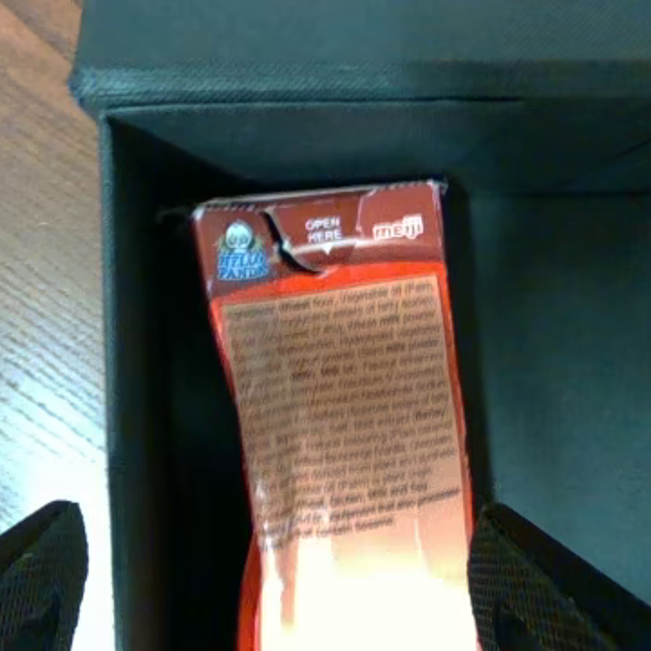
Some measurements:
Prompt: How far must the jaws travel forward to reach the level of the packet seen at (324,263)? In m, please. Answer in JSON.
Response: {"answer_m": 0.059}

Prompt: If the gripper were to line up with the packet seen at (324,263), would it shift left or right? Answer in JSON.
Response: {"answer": "right"}

